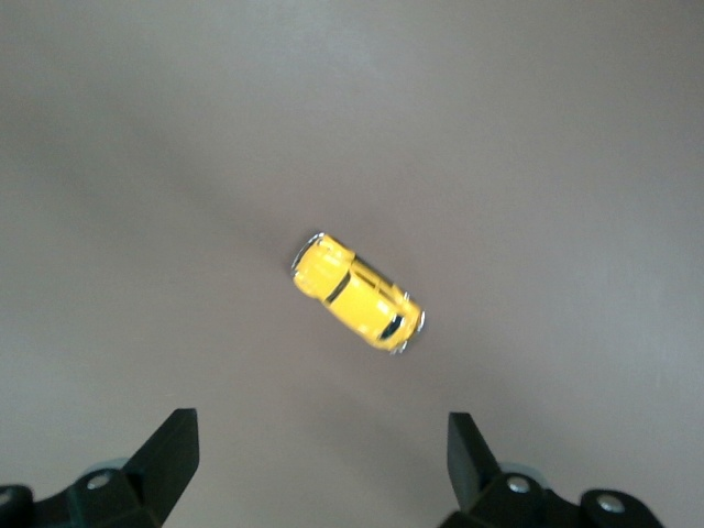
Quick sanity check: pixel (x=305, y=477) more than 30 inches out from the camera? No
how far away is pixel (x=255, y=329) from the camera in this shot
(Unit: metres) 0.362 metres
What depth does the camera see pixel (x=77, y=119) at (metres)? 0.346 metres
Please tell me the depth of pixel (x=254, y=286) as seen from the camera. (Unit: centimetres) 35.6 centimetres
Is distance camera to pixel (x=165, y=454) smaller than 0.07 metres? No
